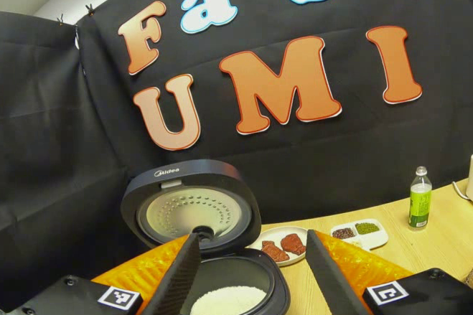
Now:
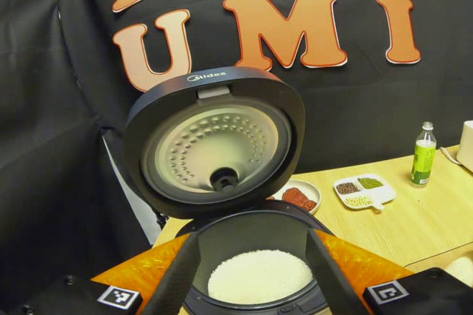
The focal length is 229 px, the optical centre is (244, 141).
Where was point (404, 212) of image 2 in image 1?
[393, 257]
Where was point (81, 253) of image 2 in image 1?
hidden
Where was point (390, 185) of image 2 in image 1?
[386, 229]
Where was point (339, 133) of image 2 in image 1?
[340, 180]
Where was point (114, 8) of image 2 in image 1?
[130, 71]
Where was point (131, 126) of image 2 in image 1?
[124, 203]
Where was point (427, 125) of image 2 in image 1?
[420, 170]
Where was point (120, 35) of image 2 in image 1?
[138, 97]
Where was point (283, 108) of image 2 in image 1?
[228, 190]
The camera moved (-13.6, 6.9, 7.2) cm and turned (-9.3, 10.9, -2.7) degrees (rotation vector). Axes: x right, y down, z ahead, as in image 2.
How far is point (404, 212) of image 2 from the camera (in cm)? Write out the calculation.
Same point in image 1: (393, 257)
Lens distortion: too large to triangulate
Depth by eye ≈ 45.4 cm
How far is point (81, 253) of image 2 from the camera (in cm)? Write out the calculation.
Same point in image 1: hidden, so can't triangulate
Depth by eye ≈ 60.9 cm
